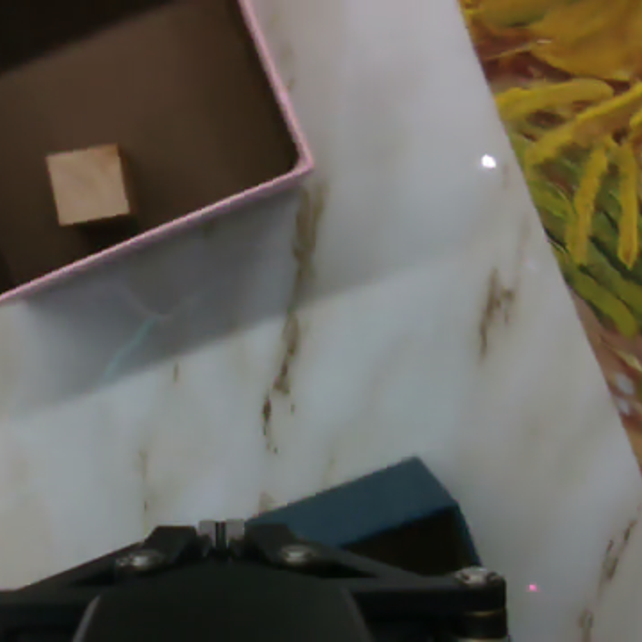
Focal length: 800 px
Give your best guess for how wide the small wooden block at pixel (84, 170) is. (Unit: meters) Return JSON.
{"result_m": 0.032}
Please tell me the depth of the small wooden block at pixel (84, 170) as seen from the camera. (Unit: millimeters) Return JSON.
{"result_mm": 342}
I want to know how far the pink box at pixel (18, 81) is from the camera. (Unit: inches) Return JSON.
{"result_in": 14.5}
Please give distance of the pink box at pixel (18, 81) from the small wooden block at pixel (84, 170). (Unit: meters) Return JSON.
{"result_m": 0.063}
